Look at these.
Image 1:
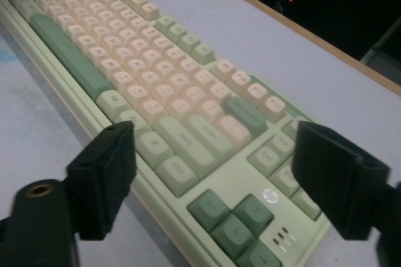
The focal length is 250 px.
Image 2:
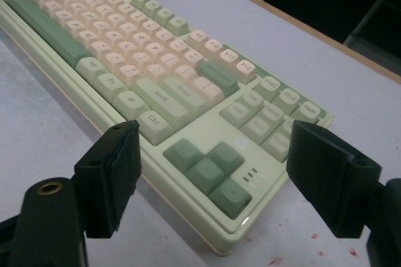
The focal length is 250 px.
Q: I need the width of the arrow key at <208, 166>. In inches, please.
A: 0.7 inches.
